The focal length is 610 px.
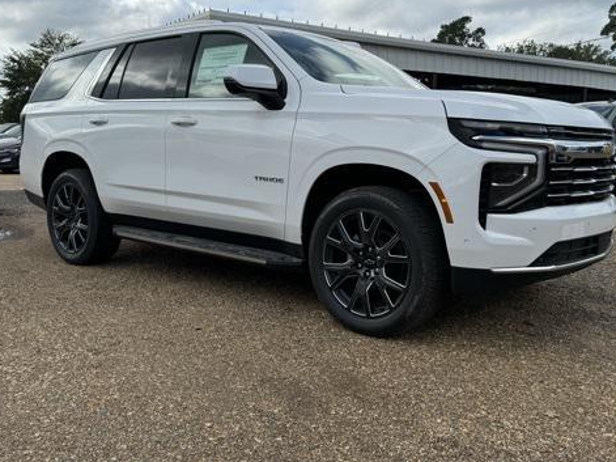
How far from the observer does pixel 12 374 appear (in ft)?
9.99

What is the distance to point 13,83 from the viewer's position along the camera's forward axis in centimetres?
4562

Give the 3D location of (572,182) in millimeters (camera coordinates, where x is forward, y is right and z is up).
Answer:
(3199, 1423, 260)

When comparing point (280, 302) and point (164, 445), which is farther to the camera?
point (280, 302)

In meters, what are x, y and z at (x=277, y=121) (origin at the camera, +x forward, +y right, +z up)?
(3.73, -0.18, 0.68)

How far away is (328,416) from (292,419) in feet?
0.51

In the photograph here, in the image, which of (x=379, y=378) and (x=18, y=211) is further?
(x=18, y=211)

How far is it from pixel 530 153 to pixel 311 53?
1.75m

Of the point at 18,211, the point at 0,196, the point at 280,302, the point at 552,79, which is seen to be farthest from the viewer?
the point at 552,79

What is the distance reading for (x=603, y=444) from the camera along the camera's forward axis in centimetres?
237

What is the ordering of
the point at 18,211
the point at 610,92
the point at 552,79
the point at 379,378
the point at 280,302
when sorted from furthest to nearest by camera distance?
1. the point at 610,92
2. the point at 552,79
3. the point at 18,211
4. the point at 280,302
5. the point at 379,378

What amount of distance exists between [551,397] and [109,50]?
4.36m

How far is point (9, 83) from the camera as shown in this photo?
4576 centimetres

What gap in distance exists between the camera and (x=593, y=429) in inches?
97.3

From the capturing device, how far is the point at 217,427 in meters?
2.52

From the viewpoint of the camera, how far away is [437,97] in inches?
124

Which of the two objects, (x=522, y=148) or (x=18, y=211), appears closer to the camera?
(x=522, y=148)

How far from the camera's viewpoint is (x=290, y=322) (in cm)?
376

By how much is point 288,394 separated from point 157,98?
2667 millimetres

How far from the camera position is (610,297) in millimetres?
4340

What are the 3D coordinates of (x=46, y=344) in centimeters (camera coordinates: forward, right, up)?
(343, -143, -62)

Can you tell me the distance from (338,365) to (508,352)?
0.95m

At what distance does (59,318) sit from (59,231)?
5.91ft
